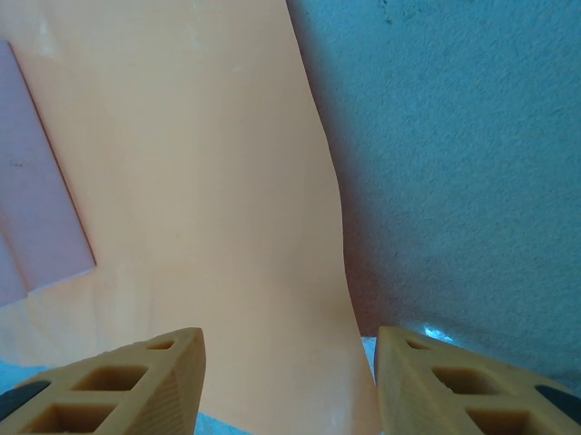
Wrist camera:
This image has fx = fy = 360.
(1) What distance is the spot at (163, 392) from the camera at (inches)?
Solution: about 2.6 inches
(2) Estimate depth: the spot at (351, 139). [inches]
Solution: about 3.9 inches
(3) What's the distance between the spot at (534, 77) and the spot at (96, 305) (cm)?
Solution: about 25.5 centimetres
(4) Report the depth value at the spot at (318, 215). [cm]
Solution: about 11.2 centimetres
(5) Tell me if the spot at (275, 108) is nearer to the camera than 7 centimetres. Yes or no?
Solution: no
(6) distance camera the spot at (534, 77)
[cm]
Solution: about 7.2 centimetres
